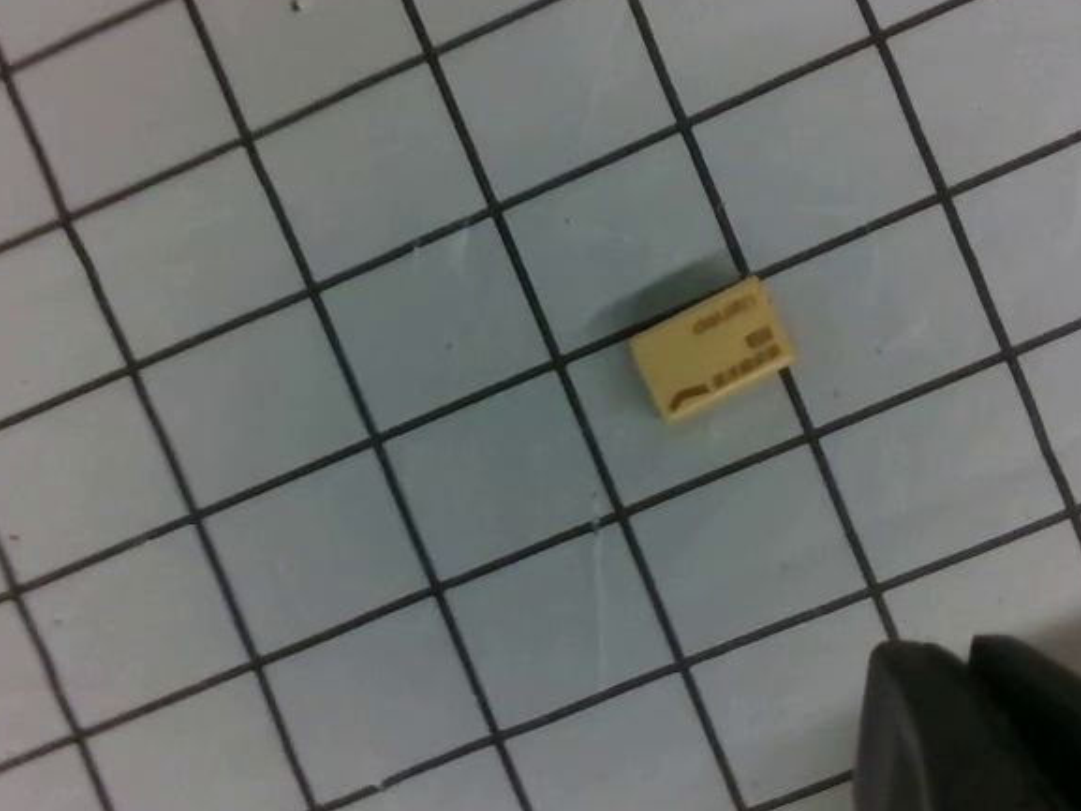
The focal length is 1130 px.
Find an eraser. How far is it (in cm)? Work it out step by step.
Pixel: (716, 347)
Edge pixels: (645, 385), (777, 317)
Span in the image = √((777 − 645)² + (385 − 317)²) = 148 px
Physical span ≈ 3.4 cm
Depth = focal length × physical span ÷ span in the image = 1130 × 3.4 ÷ 148 = 26.0 cm
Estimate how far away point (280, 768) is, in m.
0.291
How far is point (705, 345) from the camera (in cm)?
26.9
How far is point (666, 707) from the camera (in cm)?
28.3
